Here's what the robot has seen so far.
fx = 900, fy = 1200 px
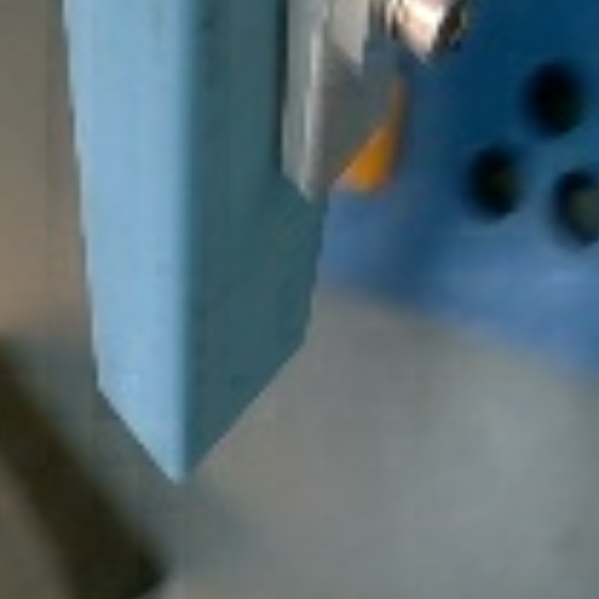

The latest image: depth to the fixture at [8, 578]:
40 cm
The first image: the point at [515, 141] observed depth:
29 cm
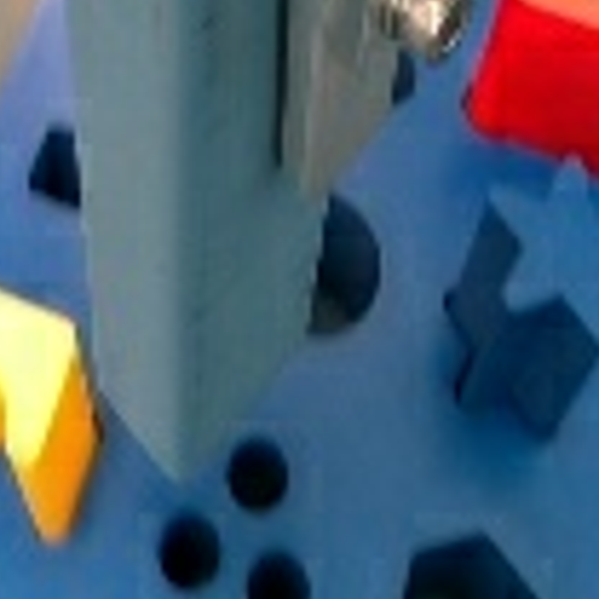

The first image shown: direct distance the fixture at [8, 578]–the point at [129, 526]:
6 cm
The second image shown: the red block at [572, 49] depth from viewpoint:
29 cm
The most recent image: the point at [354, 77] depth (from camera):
13 cm
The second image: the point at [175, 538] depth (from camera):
27 cm
